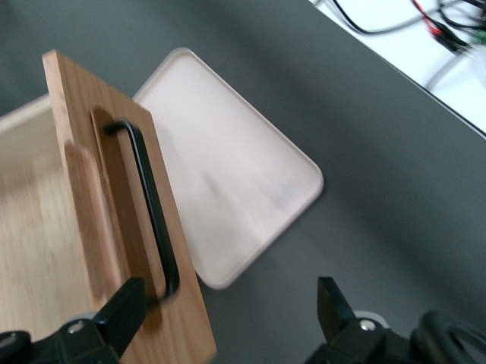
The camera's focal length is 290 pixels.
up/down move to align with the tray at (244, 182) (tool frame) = Up by 0.9 cm
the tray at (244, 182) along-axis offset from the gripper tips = 35.0 cm
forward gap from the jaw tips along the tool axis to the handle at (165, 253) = 7.6 cm
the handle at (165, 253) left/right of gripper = Left
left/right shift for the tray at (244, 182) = Right by 0.4 cm
